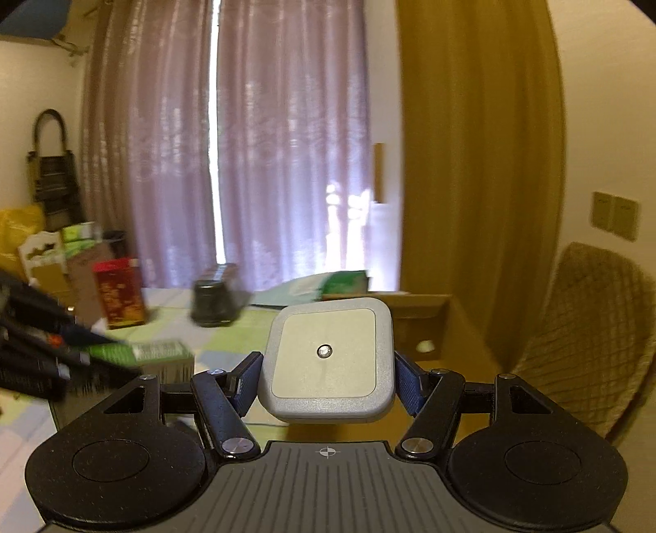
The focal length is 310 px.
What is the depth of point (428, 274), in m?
0.777
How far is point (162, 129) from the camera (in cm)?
137.7
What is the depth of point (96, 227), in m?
1.253
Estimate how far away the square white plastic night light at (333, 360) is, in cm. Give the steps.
Physical size ≈ 5.5 cm
Opposite edges: (263, 362), (393, 359)
Size in pixels = √((393 − 263)² + (362 − 359)²) = 130 px
Distance = focal length × physical size ÷ size in pixels = 310 × 5.5 ÷ 130 = 13.1 cm
